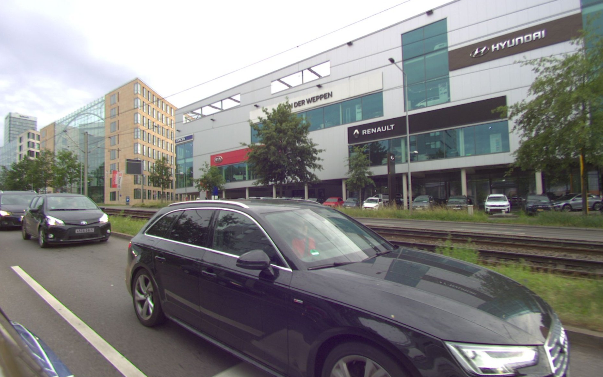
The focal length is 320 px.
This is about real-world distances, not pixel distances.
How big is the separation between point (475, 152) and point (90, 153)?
36.8 m

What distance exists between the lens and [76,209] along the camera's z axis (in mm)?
9433

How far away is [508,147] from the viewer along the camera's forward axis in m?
29.9

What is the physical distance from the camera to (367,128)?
127ft

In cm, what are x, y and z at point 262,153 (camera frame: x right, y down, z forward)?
(-385, -336, 3205)

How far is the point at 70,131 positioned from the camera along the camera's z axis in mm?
28046

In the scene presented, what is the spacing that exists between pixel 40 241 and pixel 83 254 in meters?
2.19

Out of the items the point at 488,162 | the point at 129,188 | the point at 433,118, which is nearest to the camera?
the point at 488,162

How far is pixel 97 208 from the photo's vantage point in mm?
9983

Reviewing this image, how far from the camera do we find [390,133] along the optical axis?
120ft

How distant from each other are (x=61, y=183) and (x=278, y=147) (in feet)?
204

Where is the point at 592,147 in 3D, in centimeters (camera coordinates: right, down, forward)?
(1552, -210, 1739)

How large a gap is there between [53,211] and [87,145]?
24.9 metres

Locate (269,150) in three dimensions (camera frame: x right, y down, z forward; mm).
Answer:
(-3326, -3754, 33022)

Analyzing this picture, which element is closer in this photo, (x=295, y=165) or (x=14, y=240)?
(x=14, y=240)

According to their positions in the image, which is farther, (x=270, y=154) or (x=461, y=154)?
(x=461, y=154)

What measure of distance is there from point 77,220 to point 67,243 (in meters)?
0.66

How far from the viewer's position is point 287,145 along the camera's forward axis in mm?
31327

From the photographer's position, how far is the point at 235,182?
53326 millimetres

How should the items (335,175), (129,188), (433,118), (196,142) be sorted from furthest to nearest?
(129,188) > (196,142) > (335,175) > (433,118)

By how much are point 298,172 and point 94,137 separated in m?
19.9

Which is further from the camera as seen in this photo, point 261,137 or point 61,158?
point 61,158

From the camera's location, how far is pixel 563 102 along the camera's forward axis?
1785cm
